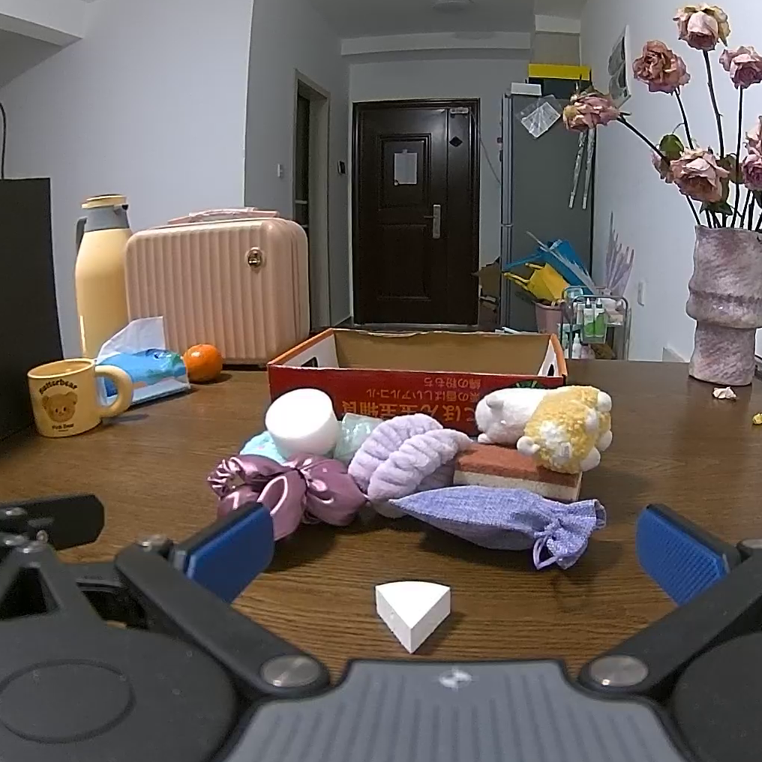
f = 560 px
(1) Which way, right or left in the camera view, would the purple headband need to slide to close the horizontal gap with the white-and-yellow plush?
Solution: right
(2) Is pulling the white wedge sponge to the left in the photo a way to move it away from the white-and-yellow plush?
Solution: yes
(3) In the camera's view, which way would the white wedge sponge need to slide to line up with the pink satin scrunchie: left or right?
Solution: left
(4) If a robot asked for the rightmost of the pink satin scrunchie and the lilac drawstring pouch picked the pink satin scrunchie, did it make a mistake?
Solution: yes
